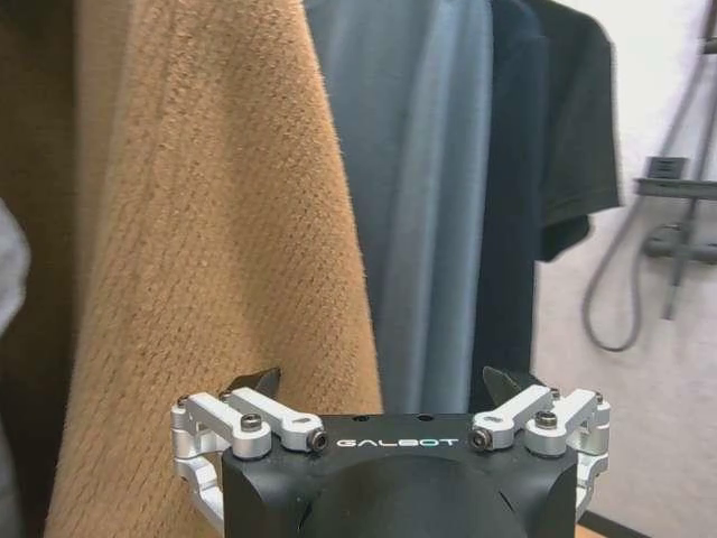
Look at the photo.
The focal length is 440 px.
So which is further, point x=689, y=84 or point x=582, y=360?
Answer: Point x=582, y=360 is further away.
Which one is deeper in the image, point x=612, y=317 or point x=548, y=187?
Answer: Point x=612, y=317 is the more distant one.
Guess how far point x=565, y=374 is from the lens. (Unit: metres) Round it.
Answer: It's roughly 1.4 m from the lens.
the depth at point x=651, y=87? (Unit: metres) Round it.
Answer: 1.2 m from the camera.
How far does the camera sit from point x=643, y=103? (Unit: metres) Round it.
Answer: It's about 1.2 m away.
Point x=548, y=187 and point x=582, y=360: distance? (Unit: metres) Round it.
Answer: Approximately 1.1 m.
